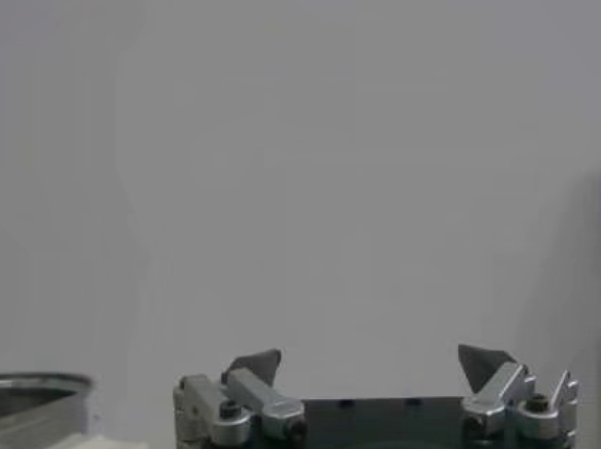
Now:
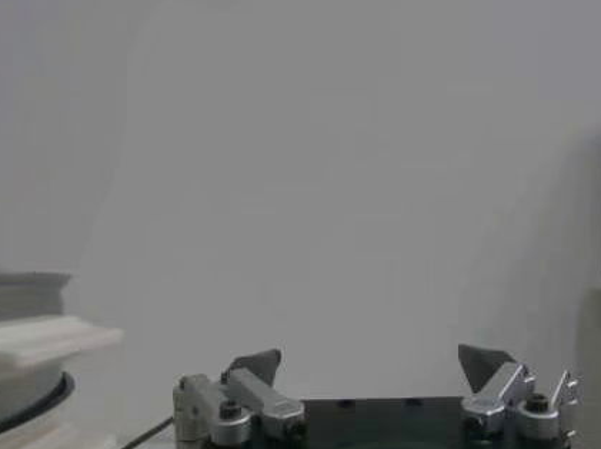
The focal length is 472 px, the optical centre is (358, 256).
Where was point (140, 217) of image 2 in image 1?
[153, 289]
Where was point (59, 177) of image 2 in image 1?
[72, 255]
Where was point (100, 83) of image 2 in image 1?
[109, 161]
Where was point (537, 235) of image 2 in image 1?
[548, 281]
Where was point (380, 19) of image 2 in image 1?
[377, 80]
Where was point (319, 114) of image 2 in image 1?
[322, 177]
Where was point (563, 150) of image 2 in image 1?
[566, 193]
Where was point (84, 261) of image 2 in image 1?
[100, 337]
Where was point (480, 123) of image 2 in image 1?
[482, 173]
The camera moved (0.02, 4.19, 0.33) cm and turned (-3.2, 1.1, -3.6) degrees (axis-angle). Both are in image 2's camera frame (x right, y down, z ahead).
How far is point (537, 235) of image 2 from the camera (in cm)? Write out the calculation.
In image 1: (548, 281)
Lens distortion: small
Corrected for the turn = (548, 281) rotated by (3.2, -1.1, 3.6) degrees = (536, 266)
Parallax in y = 266 - 235 = 31 px
Pixels from centre = 266 - 256 = 10 px
Depth = (focal length × move down - pixels from centre × move ahead) / parallax = (472 × 4.19 - 10 × 0.33) / 31 = (1977.68 - 3.3) / 31 = 1974.38 / 31 = 63.7 cm
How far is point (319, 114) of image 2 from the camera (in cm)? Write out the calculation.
In image 1: (322, 177)
Lens distortion: small
Corrected for the turn = (322, 177) rotated by (3.2, -1.1, 3.6) degrees = (318, 147)
Parallax in y = 147 - 114 = 33 px
Pixels from centre = 147 - 256 = -109 px
Depth = (focal length × move down - pixels from centre × move ahead) / parallax = (472 × 4.19 - (-109) × 0.33) / 33 = (1977.68 - (-35.97)) / 33 = 2013.65 / 33 = 61.0 cm
